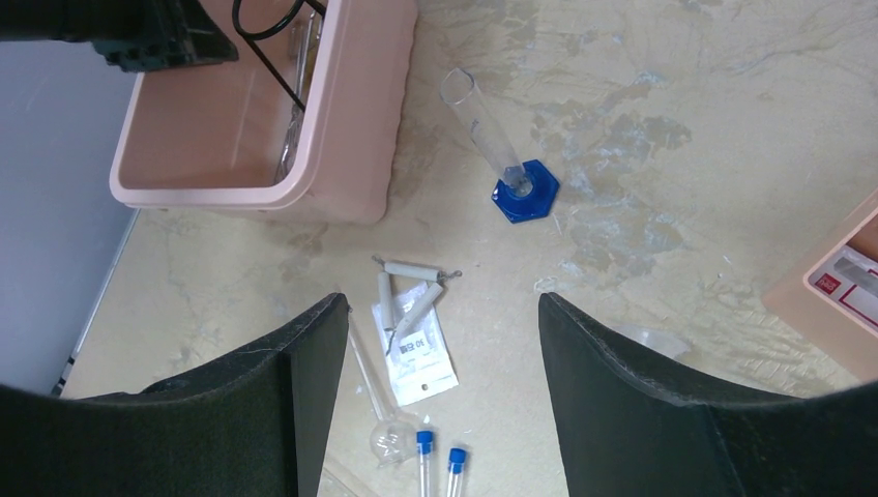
- Which way must the pink bin at <208, 113> move, left or right in the image, to line up with the gripper?
= right
- quick one: does the white packet move right or left to get to the pink bin at <208, 113>?
= left
- Is the gripper's fingertip position past the pink bin at <208, 113> after moving 8 inches forward? Answer yes or no.
= No
